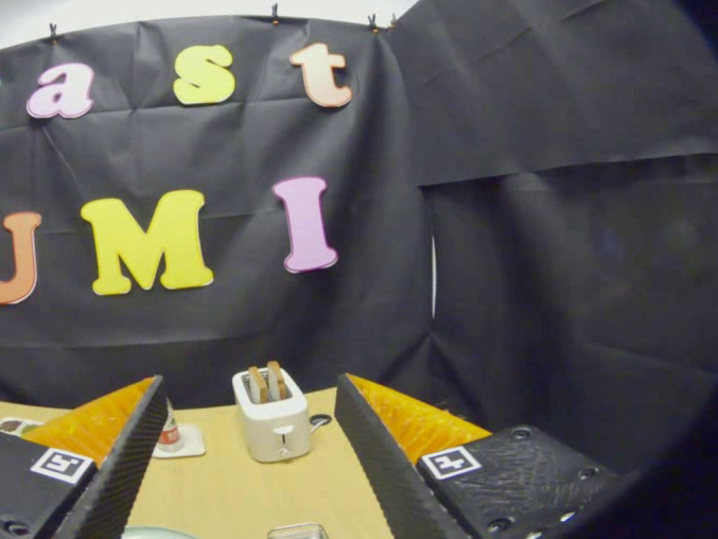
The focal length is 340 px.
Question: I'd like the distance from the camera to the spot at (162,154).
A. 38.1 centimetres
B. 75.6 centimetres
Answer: B. 75.6 centimetres

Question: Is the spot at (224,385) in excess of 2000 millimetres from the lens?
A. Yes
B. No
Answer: B. No

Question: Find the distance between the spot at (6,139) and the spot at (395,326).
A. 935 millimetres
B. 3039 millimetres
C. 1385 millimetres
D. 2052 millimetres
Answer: C. 1385 millimetres

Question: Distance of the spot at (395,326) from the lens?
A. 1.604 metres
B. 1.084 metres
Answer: B. 1.084 metres

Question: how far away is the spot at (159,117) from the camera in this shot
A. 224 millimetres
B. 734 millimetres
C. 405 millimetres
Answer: B. 734 millimetres

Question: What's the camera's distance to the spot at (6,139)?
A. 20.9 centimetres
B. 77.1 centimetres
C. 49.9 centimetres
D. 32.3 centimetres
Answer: C. 49.9 centimetres

